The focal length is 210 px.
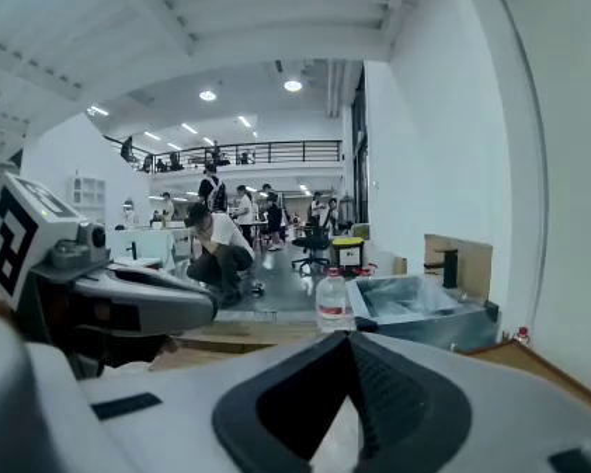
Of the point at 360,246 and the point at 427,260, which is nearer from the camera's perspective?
the point at 427,260

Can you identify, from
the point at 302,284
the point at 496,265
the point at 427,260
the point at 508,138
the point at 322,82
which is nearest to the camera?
the point at 508,138

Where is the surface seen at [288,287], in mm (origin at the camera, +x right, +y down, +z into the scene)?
(-101, 652, 2724)

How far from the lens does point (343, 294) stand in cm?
152.4

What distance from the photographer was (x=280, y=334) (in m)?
1.669

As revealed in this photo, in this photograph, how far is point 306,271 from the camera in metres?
3.353

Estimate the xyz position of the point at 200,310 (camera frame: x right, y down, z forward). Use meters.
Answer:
(-0.070, 0.053, 0.149)

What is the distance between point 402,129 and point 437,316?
5.205ft

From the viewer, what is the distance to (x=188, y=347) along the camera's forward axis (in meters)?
1.648

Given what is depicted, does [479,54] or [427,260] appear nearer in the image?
[479,54]

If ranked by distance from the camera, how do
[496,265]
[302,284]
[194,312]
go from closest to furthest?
1. [194,312]
2. [496,265]
3. [302,284]

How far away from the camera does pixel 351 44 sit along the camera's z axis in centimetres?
149.7

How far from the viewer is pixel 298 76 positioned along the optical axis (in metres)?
5.215

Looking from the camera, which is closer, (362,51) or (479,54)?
(479,54)

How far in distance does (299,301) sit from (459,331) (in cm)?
182.2

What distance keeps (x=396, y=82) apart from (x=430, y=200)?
4.139 ft

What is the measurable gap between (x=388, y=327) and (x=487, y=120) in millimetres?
860

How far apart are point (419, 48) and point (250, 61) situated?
1.558 metres

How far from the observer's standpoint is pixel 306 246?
3585 millimetres

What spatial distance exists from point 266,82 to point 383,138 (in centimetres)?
509.4

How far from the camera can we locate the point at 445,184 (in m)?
0.902

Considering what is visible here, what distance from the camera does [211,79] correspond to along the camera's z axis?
5.247 meters

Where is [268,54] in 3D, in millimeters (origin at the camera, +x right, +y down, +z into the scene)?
(-346, -1721, 1647)
